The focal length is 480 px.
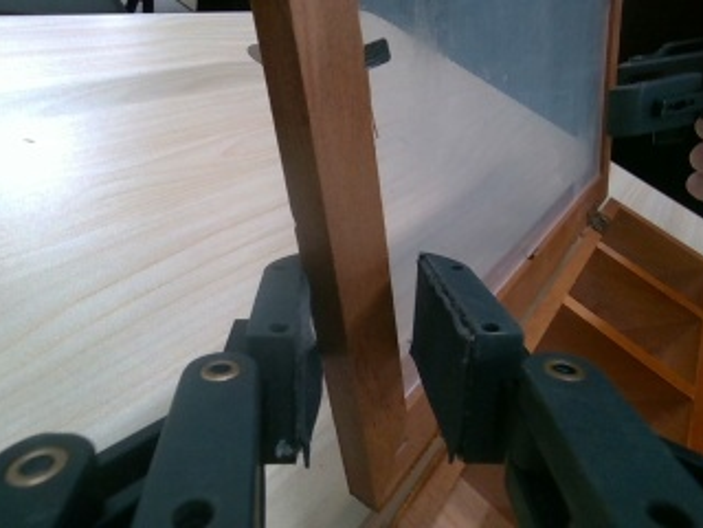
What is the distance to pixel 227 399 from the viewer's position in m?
0.063

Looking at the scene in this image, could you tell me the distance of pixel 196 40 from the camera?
37.0 cm

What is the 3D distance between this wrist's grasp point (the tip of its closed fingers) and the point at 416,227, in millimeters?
28

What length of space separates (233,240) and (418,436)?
149 mm

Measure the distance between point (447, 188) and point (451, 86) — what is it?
0.030m

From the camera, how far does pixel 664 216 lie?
0.453 metres

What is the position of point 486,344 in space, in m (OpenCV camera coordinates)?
(0.021, 0.012, 0.075)

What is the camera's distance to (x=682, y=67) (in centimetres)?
28.6

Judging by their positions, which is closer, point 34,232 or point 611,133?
point 34,232

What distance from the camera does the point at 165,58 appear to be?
0.333 m

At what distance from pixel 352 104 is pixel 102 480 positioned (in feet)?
0.226

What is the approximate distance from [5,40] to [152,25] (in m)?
0.113

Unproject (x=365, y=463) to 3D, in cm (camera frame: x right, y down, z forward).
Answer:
(0.3, 4.1, 9.8)

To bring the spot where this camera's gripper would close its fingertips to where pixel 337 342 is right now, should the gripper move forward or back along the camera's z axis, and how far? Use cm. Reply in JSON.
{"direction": "back", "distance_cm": 2.2}

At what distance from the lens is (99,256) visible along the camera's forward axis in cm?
19.4

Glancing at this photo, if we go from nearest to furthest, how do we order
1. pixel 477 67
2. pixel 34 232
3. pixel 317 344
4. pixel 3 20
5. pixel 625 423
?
pixel 625 423 < pixel 317 344 < pixel 477 67 < pixel 34 232 < pixel 3 20

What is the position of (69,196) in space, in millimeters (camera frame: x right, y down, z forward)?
(-131, -31, 211)

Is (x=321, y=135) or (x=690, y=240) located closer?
(x=321, y=135)

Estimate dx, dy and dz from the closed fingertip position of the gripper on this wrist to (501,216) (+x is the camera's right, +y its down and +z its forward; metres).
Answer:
(0.057, -0.026, 0.076)

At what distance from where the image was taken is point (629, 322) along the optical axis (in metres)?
0.236

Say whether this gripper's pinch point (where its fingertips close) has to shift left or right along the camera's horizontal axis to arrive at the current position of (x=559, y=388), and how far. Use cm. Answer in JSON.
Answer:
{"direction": "right", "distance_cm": 2.6}

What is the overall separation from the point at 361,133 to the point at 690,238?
1.508ft

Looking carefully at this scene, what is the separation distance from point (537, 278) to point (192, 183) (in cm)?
17.5

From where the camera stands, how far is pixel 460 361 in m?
0.078

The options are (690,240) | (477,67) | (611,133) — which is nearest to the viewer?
(477,67)

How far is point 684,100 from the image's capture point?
0.232 m

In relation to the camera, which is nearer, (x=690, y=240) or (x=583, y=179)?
(x=583, y=179)
